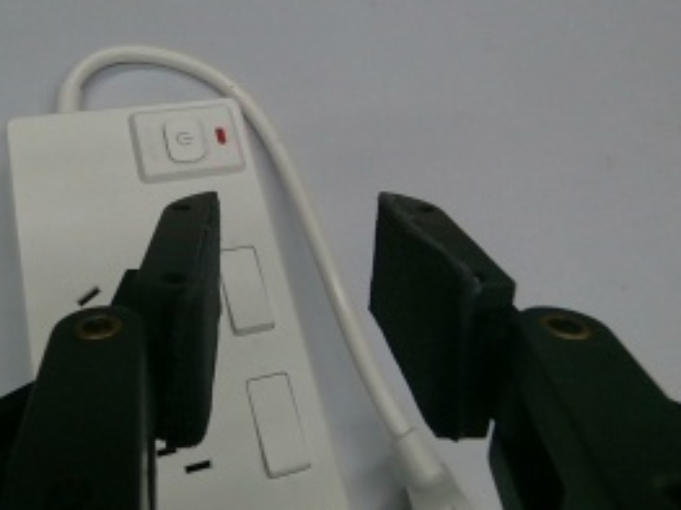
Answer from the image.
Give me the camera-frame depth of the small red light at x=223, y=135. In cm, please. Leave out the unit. 20.1
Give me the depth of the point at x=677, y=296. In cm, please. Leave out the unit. 27.5
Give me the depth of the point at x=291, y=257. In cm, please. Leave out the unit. 22.1
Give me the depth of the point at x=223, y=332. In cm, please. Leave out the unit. 17.8
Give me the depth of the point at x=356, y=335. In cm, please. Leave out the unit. 19.5
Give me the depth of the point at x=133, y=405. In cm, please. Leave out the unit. 5.9
